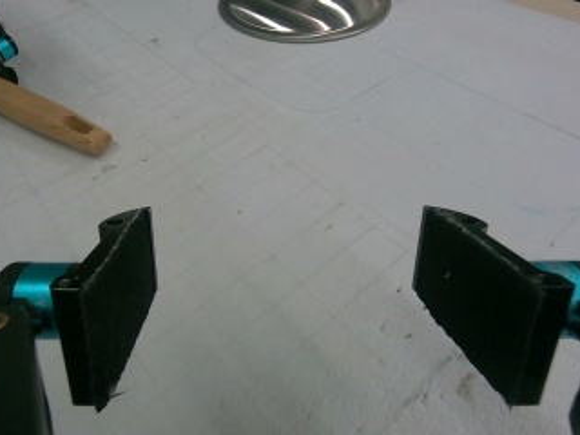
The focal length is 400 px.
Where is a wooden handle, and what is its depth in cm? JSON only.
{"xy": [22, 104], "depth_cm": 24.4}
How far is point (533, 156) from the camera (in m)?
0.211
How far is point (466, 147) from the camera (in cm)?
21.8
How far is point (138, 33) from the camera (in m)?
0.325
